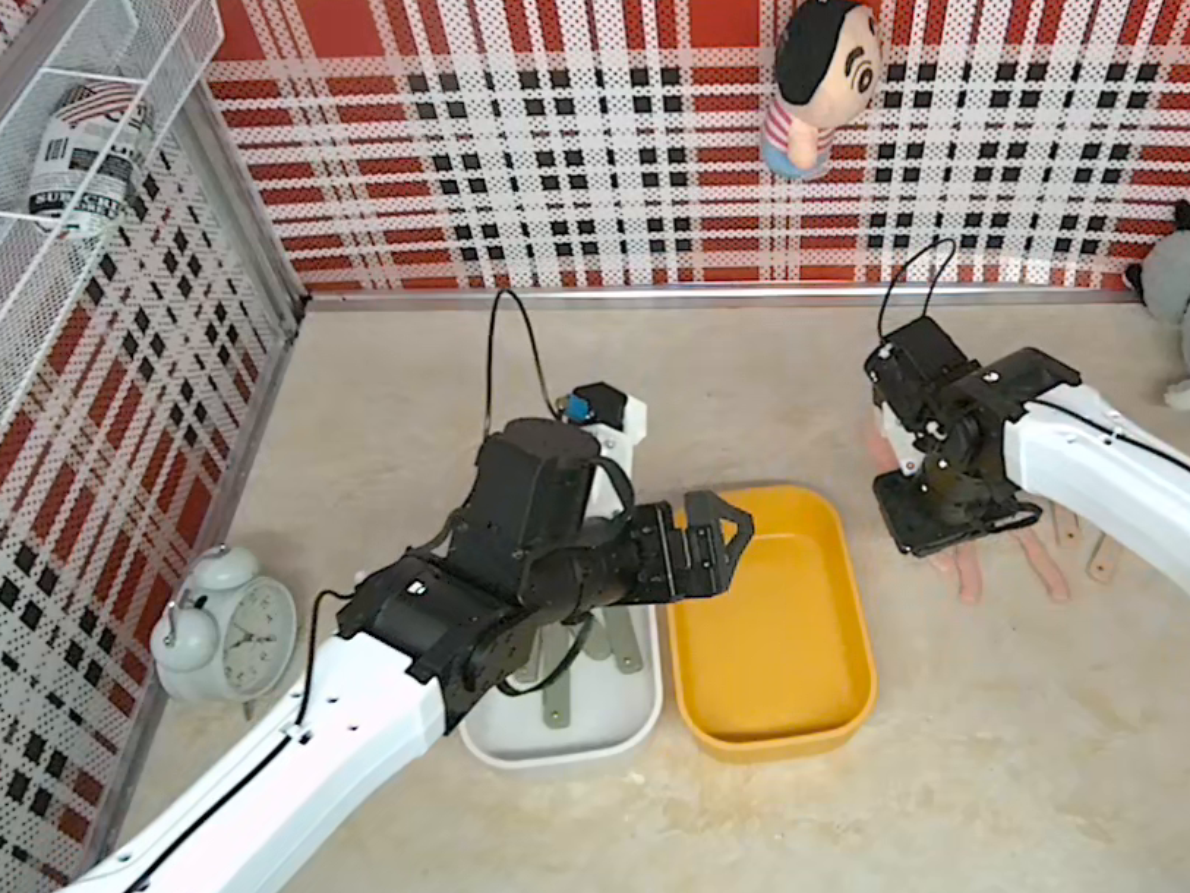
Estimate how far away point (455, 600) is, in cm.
55.9
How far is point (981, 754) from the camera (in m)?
0.903
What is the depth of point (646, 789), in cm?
87.8
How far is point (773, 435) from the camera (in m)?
1.138
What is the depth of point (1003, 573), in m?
1.006
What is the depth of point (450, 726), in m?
0.553
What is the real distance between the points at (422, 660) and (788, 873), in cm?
44.3
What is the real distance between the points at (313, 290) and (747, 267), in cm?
51.5
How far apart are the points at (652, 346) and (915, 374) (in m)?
0.503
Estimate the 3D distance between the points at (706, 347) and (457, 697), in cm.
68.2
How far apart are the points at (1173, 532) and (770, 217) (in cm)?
74.9
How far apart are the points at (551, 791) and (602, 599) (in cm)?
29.6
